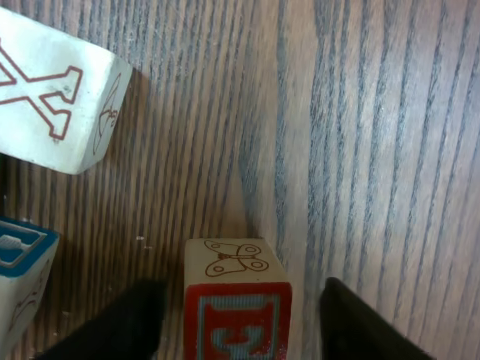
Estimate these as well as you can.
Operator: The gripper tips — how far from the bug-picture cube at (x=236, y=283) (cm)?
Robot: 1 centimeter
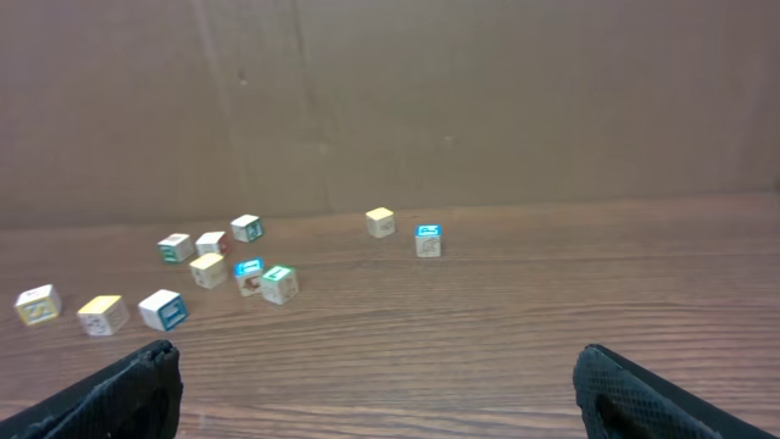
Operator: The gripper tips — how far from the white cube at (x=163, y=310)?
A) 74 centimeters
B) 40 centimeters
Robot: B
